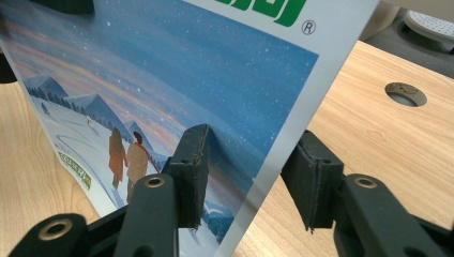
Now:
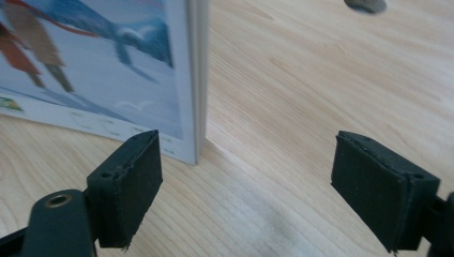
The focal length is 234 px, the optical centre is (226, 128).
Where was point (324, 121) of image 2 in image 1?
hidden
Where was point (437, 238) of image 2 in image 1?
on the gripper
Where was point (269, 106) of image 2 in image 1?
hidden
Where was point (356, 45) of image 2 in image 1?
[397, 134]
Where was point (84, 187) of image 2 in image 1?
hidden
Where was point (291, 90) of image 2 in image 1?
hidden
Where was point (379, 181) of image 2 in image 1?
on the gripper
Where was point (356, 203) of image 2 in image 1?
on the gripper
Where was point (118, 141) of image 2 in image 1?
hidden
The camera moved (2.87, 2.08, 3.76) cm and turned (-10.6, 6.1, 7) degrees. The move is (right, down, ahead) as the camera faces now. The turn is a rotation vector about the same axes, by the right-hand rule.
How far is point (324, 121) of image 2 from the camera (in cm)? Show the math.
In image 1: hidden, so can't triangulate
Depth ≈ 18.9 cm
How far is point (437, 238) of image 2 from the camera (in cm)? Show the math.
In image 1: it moves with the camera, so can't triangulate
Depth ≈ 6.2 cm
